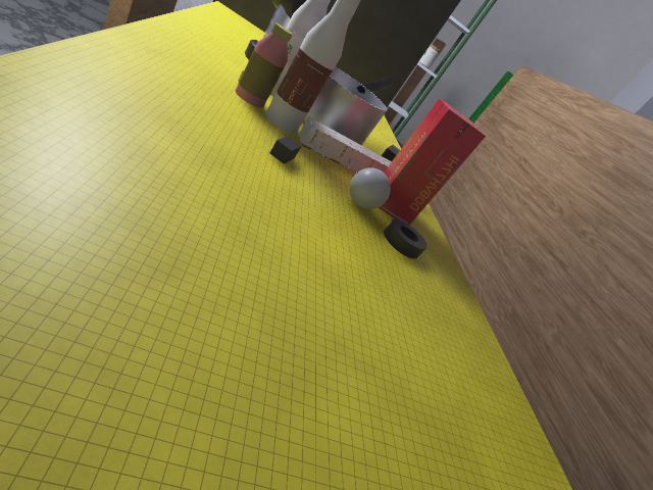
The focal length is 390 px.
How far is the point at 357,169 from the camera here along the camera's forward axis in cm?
67.7

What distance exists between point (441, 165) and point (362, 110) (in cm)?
20.7

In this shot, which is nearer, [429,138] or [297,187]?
[297,187]

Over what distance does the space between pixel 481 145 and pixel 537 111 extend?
0.205 meters

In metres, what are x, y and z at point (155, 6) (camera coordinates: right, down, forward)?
(-0.741, -1.032, 1.694)

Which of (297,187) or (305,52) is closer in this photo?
(297,187)

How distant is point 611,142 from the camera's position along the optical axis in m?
0.859

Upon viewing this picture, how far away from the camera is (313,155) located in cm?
62.4

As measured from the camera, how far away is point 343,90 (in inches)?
26.49

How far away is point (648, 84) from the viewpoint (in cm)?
218.9

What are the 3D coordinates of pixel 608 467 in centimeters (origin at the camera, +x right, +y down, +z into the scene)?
(43.7, 34.4, 60.6)

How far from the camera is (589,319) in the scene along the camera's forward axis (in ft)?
2.403

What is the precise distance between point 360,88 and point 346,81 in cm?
3.3

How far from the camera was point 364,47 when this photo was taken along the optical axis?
123.8cm

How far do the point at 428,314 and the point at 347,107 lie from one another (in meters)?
0.411

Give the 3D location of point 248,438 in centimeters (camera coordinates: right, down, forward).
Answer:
(-4.4, 10.8, 21.9)

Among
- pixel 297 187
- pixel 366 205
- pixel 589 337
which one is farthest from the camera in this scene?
pixel 589 337

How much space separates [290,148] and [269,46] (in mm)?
190

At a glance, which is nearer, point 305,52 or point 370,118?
point 305,52

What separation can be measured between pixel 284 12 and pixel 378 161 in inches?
15.59

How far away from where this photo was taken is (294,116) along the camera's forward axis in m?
0.626

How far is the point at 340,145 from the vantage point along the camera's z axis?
2.103ft

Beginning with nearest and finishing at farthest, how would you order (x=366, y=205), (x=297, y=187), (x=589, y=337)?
(x=297, y=187) → (x=366, y=205) → (x=589, y=337)
